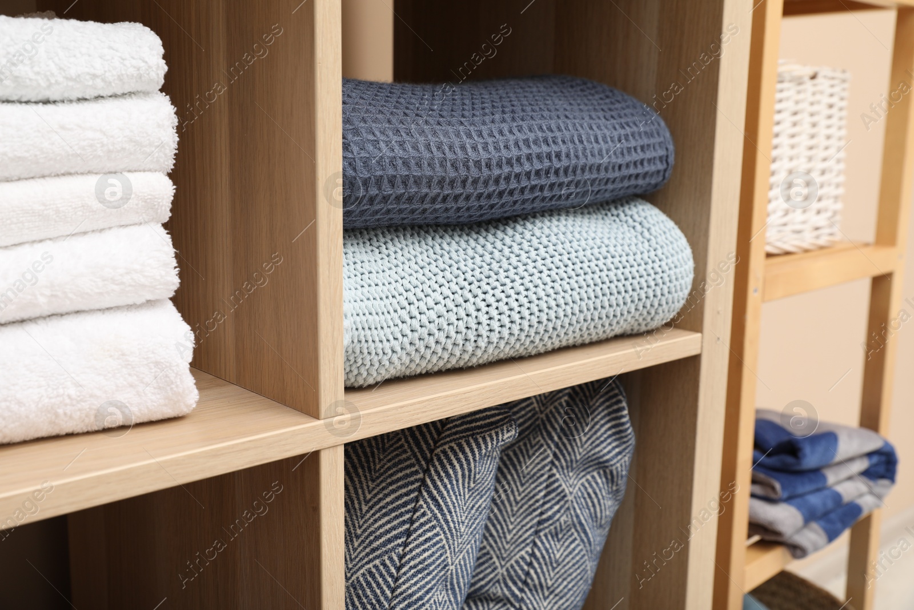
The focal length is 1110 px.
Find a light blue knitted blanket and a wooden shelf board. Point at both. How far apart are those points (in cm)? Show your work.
Light blue knitted blanket: pixel (507, 288), depth: about 96.0 cm
Wooden shelf board: pixel (521, 375), depth: about 96.2 cm
Difference in the image plane: about 7.6 cm
Depth difference = 96.2 - 96.0 = 0.2 cm
Distance = sqrt(difference in the image plane^2 + depth difference^2) = sqrt(7.6^2 + 0.2^2) = 7.6 cm
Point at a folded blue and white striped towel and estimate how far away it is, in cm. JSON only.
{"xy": [816, 481], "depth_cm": 140.7}
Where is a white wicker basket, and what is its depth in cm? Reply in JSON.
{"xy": [807, 158], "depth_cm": 137.8}
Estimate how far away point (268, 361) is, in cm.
88.6
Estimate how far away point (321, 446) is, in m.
0.848
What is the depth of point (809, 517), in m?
1.369
